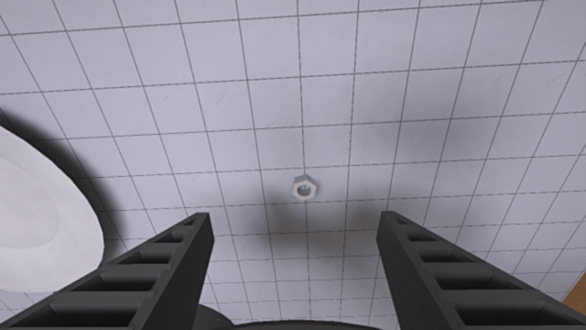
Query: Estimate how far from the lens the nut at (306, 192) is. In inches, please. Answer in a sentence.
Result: Its depth is about 6.3 in.
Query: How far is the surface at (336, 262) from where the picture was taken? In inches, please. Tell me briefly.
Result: 7.7 in, roughly.
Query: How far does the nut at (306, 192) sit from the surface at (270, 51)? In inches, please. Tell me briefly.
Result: About 3.1 in, straight-line.
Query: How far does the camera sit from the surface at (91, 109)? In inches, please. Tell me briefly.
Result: Depth: 5.4 in.
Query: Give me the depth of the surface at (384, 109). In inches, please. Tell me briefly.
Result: About 5.4 in from the camera.
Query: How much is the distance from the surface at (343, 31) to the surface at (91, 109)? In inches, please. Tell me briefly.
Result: Somewhere around 5.1 in.
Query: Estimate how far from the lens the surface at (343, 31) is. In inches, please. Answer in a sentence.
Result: The depth is 4.6 in.
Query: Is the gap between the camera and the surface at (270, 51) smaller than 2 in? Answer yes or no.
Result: No
